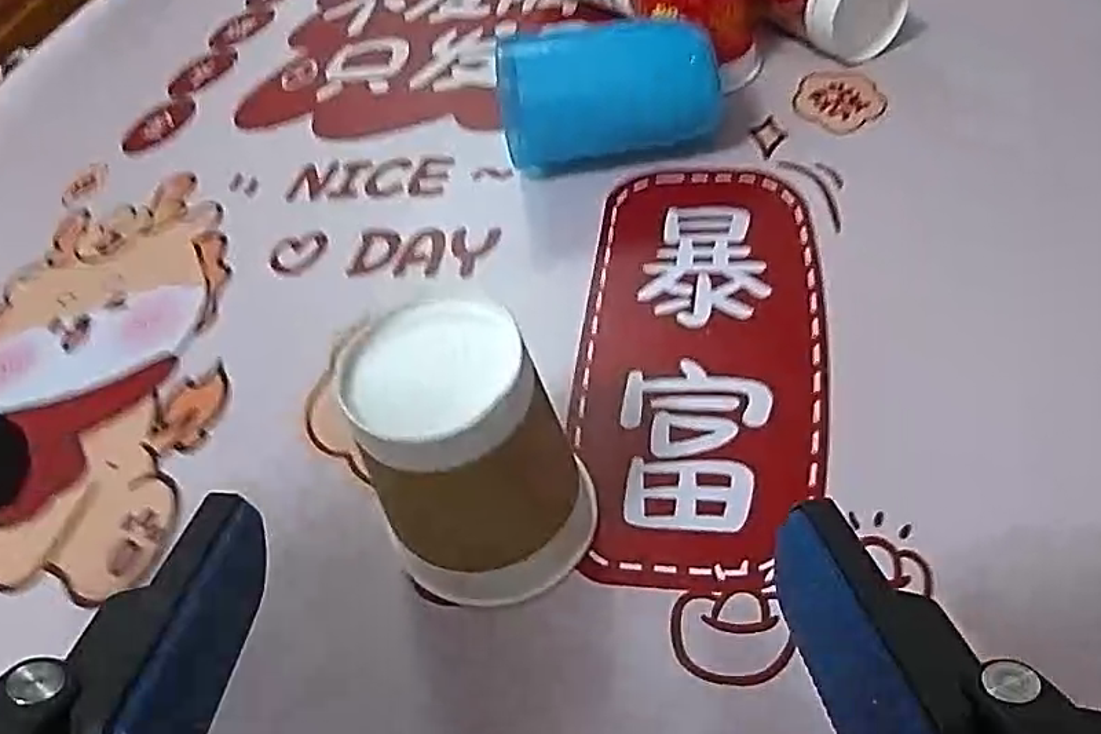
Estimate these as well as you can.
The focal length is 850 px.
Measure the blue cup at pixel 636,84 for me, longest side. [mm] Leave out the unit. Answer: 104
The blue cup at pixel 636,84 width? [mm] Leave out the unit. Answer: 64
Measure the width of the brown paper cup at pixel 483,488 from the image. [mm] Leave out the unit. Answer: 56
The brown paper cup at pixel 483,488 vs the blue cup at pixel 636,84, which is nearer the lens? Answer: brown paper cup
